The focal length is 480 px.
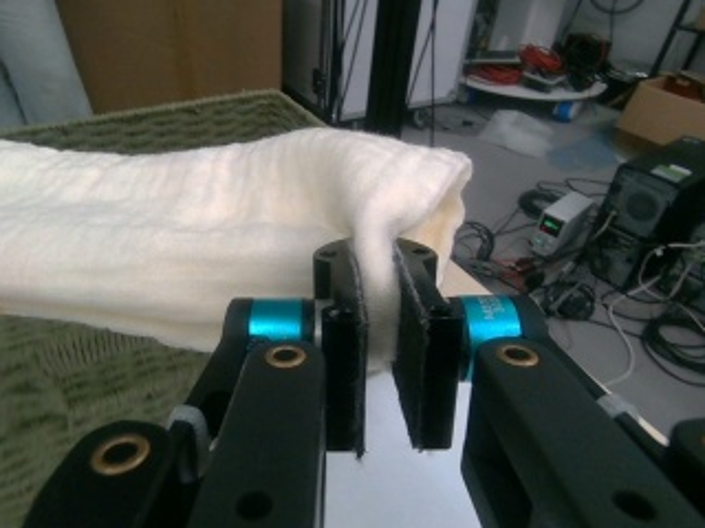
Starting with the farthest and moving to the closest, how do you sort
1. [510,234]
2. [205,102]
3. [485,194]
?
[485,194]
[510,234]
[205,102]

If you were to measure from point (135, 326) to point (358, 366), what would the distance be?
114 mm

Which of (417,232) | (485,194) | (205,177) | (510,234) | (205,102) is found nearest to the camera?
(417,232)

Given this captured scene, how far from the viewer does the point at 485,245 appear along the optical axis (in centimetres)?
167.3

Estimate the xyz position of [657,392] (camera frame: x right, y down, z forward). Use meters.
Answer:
(0.758, 0.322, 1.238)

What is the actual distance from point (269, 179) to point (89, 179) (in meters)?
0.069

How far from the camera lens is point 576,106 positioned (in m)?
2.691

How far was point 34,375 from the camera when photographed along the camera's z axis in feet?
0.659

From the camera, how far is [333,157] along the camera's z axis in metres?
0.160

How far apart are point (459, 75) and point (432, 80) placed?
0.642 ft

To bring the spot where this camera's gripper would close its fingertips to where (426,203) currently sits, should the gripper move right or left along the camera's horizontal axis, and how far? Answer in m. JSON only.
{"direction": "right", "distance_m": 0.019}

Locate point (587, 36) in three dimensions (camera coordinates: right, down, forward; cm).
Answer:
(136.5, -133.3, 287.3)

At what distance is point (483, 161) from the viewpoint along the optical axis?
2.217m

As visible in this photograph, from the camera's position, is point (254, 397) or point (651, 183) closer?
point (254, 397)

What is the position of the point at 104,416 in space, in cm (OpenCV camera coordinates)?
(-12.8, 7.9, 23.8)

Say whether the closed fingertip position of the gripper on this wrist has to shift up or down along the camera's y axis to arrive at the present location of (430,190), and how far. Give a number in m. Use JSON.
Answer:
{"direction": "up", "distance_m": 0.027}

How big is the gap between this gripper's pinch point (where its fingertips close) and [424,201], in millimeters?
37

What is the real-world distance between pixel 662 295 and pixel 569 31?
215.8 centimetres

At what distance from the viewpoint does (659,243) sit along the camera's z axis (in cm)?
142.3

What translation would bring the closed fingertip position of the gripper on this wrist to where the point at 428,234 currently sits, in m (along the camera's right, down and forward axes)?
(0.022, -0.016, 0.037)

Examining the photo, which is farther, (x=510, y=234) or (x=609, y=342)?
(x=510, y=234)

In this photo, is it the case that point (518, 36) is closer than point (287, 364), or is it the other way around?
point (287, 364)

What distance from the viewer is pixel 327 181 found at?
0.158 metres

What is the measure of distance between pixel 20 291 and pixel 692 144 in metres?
1.851

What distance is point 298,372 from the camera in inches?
2.57

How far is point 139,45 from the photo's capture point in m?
1.580

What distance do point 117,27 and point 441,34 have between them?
54.13 inches
